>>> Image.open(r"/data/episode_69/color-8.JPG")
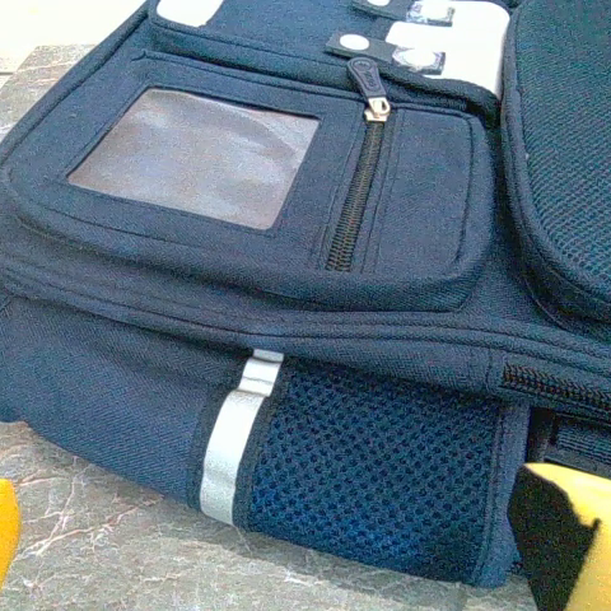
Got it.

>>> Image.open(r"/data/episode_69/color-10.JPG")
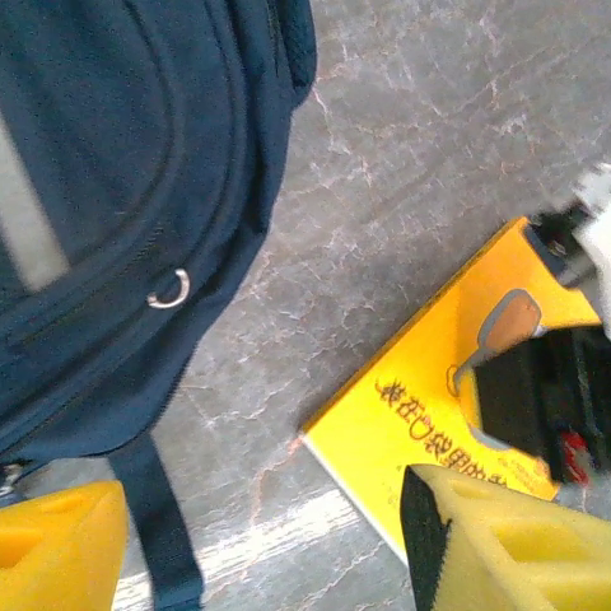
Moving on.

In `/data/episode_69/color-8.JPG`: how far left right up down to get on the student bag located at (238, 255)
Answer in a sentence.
Pointing the fingers straight at the student bag located at (238, 255) calls for a shift of 0.8 cm left and 1.8 cm up.
